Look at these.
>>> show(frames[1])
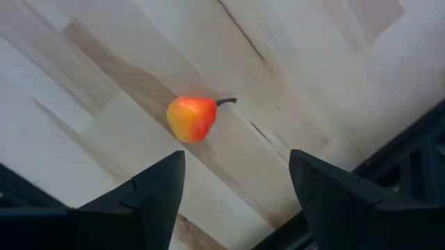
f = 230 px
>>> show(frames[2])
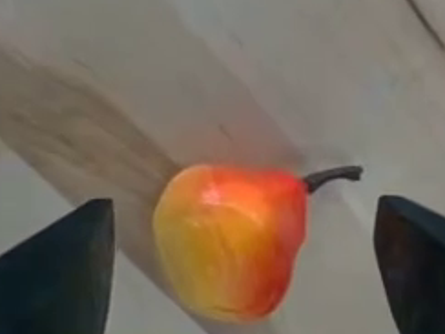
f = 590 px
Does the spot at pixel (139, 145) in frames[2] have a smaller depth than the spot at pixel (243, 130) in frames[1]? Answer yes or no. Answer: yes
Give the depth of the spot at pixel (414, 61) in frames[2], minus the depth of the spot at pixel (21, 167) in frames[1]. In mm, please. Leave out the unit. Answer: -27
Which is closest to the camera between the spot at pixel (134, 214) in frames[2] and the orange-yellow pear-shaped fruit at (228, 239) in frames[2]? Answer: orange-yellow pear-shaped fruit at (228, 239) in frames[2]
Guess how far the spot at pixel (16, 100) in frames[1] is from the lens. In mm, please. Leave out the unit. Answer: 142
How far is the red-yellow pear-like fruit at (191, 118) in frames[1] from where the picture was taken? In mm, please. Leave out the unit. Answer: 133
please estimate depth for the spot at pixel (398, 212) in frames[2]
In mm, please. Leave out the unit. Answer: 101
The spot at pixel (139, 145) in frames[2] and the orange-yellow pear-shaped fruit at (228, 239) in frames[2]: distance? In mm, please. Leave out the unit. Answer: 31
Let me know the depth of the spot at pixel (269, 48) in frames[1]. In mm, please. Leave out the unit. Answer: 151
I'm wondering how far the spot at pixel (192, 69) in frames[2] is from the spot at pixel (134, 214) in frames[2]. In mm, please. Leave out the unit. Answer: 34
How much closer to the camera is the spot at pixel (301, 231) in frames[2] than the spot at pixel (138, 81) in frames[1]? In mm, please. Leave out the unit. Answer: 30
